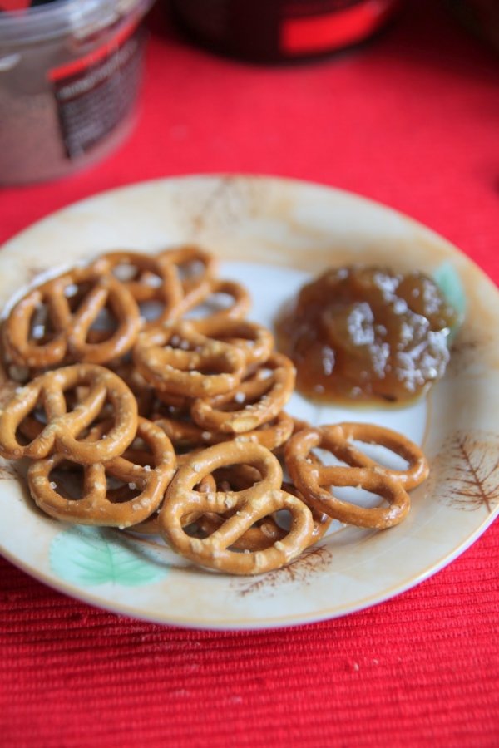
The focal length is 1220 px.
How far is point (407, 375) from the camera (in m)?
0.42
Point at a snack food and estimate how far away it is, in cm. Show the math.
Pixel: (97, 489)
Opposite edges: (36, 503), (175, 466)
Span in the image = sqrt((175 - 36)**2 + (503 - 466)**2) = 144 px
Actual span ~ 4.4 cm
Depth = focal length * actual span / span in the image = 1220 * 4.4 / 144 = 37.3 cm
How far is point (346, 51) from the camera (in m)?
0.57
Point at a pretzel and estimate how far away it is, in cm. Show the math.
Pixel: (242, 516)
Opposite edges: (167, 491), (310, 534)
Span in the image = sqrt((310 - 167)**2 + (534 - 491)**2) = 149 px
Actual span ~ 4.5 cm
Depth = focal length * actual span / span in the image = 1220 * 4.5 / 149 = 36.8 cm
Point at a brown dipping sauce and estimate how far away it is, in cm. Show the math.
Pixel: (368, 335)
Opposite edges: (279, 342), (456, 322)
Span in the image = sqrt((456 - 279)**2 + (342 - 322)**2) = 178 px
Actual span ~ 6.3 cm
Depth = focal length * actual span / span in the image = 1220 * 6.3 / 178 = 43.2 cm
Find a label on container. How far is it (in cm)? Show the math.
Pixel: (97, 91)
Opposite edges: (66, 150), (135, 26)
Span in the image = sqrt((135 - 66)**2 + (150 - 26)**2) = 142 px
Actual span ~ 5.6 cm
Depth = focal length * actual span / span in the image = 1220 * 5.6 / 142 = 48.1 cm
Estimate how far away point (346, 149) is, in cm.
54.0
